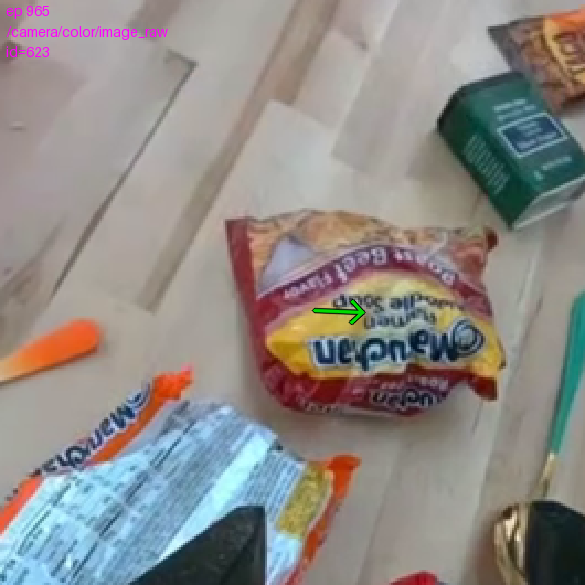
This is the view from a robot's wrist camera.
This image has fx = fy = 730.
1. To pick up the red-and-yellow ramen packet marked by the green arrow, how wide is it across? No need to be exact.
12 cm
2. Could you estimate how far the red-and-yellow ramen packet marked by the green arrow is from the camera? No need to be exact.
33 cm
